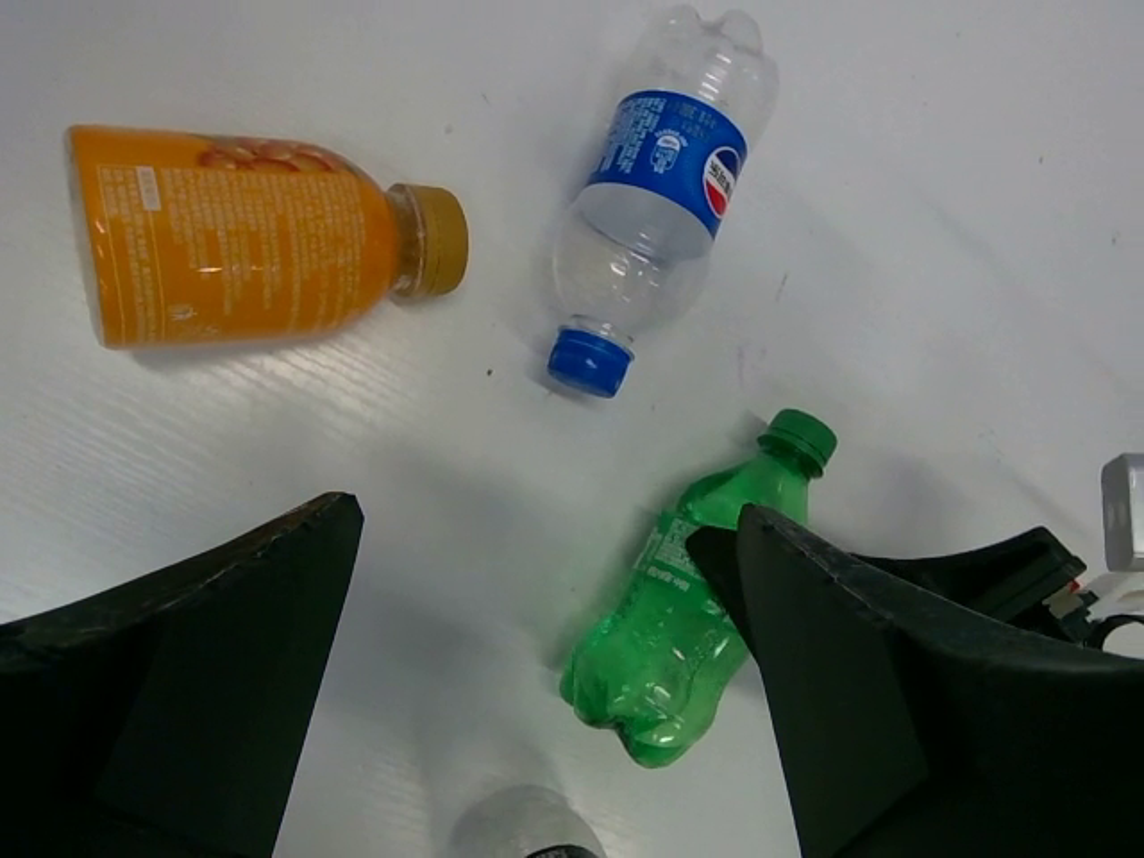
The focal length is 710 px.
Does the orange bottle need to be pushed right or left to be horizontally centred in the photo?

Right

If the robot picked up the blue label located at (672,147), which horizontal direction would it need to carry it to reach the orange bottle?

Left

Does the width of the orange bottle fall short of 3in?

Yep

